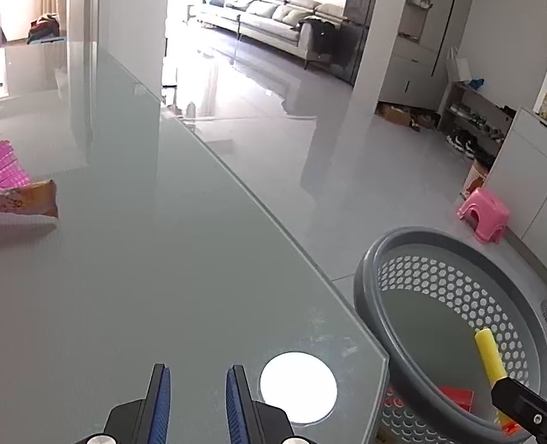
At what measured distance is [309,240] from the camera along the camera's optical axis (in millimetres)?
1579

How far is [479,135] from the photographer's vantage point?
3433 millimetres

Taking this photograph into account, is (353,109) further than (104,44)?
Yes

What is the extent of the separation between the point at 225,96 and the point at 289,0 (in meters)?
3.432

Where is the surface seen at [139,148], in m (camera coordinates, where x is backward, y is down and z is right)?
(-0.381, -0.084, -0.143)

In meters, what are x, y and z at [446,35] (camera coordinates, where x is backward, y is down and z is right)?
(-3.328, -2.055, 1.947)

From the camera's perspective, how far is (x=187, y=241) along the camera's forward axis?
27.6cm

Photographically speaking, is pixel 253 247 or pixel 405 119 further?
pixel 405 119

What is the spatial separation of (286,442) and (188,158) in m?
0.345

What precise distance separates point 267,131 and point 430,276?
2.123 m

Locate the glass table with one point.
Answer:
(108, 302)

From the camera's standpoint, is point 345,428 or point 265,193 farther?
point 265,193

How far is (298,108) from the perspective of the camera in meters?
3.010

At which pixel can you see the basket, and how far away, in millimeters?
(373, 278), 325 millimeters

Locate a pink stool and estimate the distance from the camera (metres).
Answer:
[485,214], 2.006 metres

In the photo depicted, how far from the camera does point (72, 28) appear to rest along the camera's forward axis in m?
2.241

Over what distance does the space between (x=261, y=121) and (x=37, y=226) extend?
95.71 inches

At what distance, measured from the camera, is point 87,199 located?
0.291 m

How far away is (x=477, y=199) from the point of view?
205.8 centimetres

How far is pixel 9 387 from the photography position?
147mm
